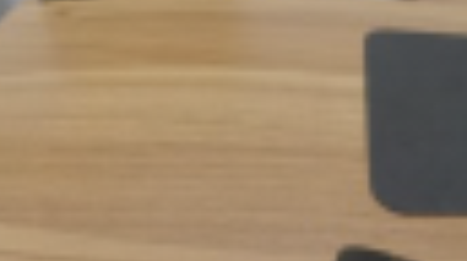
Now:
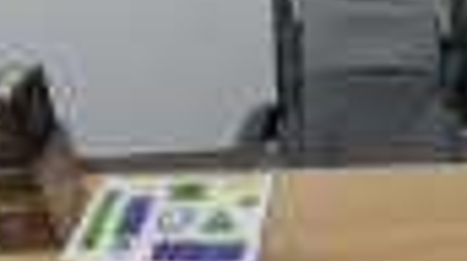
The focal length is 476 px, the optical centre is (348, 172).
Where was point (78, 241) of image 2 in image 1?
out of view
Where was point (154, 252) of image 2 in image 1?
out of view
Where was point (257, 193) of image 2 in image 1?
out of view
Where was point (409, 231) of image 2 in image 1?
out of view
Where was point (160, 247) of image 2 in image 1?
out of view
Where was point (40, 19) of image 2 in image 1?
out of view
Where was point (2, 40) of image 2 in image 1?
out of view
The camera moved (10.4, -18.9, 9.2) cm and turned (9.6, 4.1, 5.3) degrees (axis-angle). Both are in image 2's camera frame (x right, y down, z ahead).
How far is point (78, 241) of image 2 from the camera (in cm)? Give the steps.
In image 1: out of view, so can't triangulate
Depth ≈ 41.7 cm
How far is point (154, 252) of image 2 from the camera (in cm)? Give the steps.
In image 1: out of view, so can't triangulate
Depth ≈ 41.5 cm
